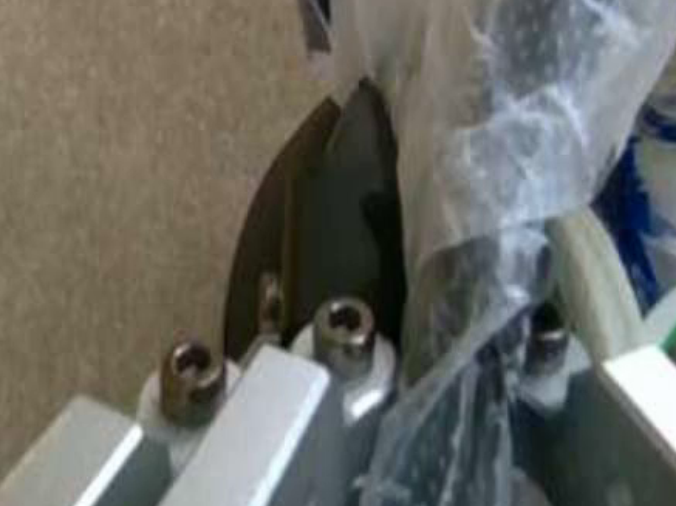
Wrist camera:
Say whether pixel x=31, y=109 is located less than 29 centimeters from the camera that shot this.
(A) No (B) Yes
(A) No
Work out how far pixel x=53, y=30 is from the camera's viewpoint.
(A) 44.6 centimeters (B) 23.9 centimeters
(A) 44.6 centimeters
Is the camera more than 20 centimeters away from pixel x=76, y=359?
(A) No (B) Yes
(B) Yes
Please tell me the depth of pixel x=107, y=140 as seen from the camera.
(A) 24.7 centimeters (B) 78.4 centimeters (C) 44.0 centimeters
(C) 44.0 centimeters
